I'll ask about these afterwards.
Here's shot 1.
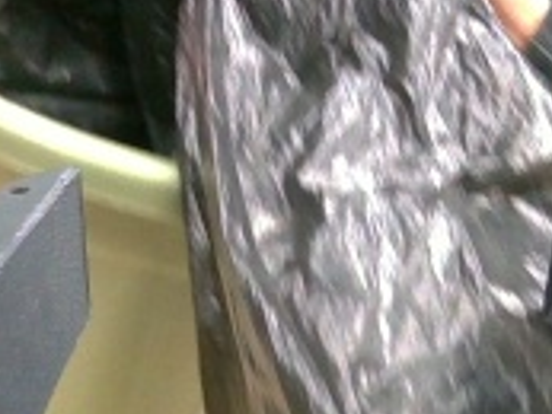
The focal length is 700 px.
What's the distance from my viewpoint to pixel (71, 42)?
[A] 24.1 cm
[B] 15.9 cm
A
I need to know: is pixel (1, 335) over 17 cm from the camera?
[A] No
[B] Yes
A
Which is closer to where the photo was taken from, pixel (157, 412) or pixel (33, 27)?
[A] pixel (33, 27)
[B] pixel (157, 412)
B
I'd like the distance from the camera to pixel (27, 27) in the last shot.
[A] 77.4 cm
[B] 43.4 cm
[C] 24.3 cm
C
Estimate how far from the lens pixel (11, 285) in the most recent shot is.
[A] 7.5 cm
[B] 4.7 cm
A
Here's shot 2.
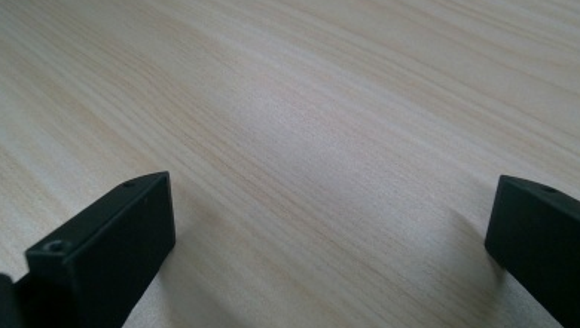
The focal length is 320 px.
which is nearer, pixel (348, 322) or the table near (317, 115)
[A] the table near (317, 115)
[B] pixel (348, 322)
B
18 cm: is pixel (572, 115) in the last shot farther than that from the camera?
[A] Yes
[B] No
B
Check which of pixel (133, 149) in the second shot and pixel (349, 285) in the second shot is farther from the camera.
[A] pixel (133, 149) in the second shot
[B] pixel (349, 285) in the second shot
A
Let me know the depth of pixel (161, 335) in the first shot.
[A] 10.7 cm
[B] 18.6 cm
B
